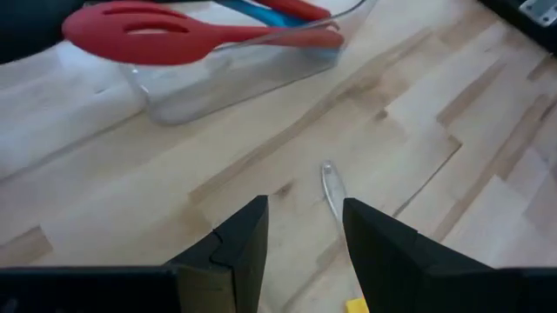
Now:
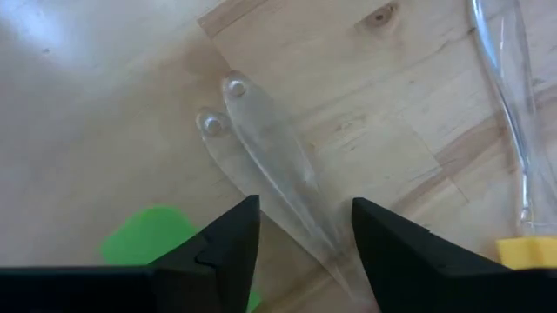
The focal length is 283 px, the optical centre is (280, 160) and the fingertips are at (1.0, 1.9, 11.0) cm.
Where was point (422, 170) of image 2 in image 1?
[310, 267]
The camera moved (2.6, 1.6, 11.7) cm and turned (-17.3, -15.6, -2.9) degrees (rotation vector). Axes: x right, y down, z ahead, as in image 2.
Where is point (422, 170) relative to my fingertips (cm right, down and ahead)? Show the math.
Match in image 1: (310, 267)
Lens distortion: small
Corrected for the turn = (310, 267) rotated by (17.3, 15.6, 2.9) degrees = (384, 183)
Disparity in x = 384 - 422 = -38 px
Pixels from centre = 384 - 280 = 104 px
Depth = (focal length * move right - pixels from centre * move ahead) / disparity = (283 * 2.6 - 104 * 11.7) / (-38) = (735.8 - 1216.8) / (-38) = -481 / (-38) = 12.7 cm
Right of the camera = (x - centre x) * depth / focal length = (422 - 280) * 12.7 / 283 = 6.4 cm
Down from the camera = (y - centre y) * depth / focal length = (170 - 160) * 12.7 / 283 = 0.4 cm
Offset = (right, down, depth) - fingertips = (6.4, 0.4, 12.7) - (1.0, 1.9, 11.0) = (5.4, -1.5, 1.7) cm
Between the fingers? no
